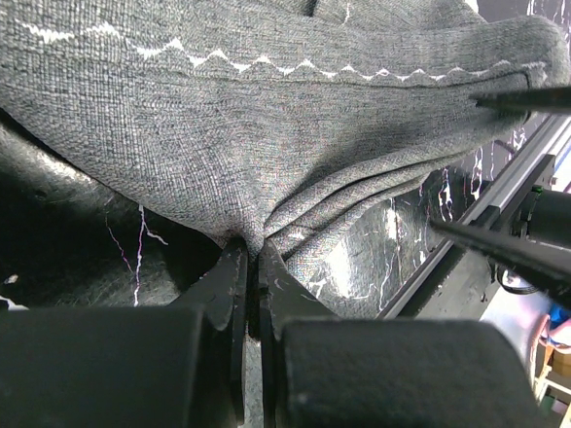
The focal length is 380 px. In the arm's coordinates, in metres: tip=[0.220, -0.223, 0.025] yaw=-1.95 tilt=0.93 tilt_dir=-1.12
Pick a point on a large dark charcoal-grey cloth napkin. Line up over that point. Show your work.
Large dark charcoal-grey cloth napkin: pixel (240, 107)
Where the gripper would land: (227, 235)
Offset right in the picture ≈ -0.006 m, ignoring height (the point only appears right of the landing spot because of the viewpoint)
Offset up in the picture ≈ 0.053 m
Picture right, in the arm's axes = (cos(yaw), sin(yaw)) = (cos(-1.95), sin(-1.95)) = (-0.370, -0.929)
Picture up, in the arm's axes = (-sin(yaw), cos(yaw)) = (0.929, -0.370)
Move = offset right * picture right + offset up * picture up = -0.006 * (-0.370, -0.929) + 0.053 * (0.929, -0.370) = (0.051, -0.014) m
New position = tip + move = (0.220, -0.223) + (0.051, -0.014) = (0.271, -0.237) m
Length of the move = sqrt(0.051^2 + (-0.014)^2) = 0.053 m
Already lined up (within 0.02 m)? 0.053 >= 0.02, so no
